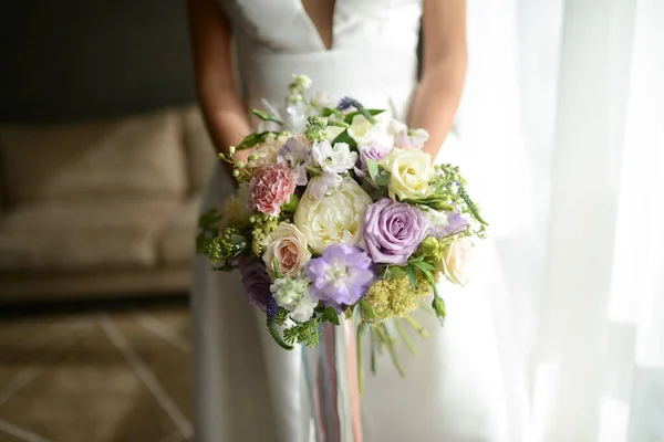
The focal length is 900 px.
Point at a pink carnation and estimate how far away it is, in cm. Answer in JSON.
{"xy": [271, 188], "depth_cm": 101.5}
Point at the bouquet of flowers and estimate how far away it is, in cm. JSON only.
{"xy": [341, 222], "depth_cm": 102.2}
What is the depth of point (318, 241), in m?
1.018
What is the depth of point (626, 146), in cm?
115.6
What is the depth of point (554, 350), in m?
1.300
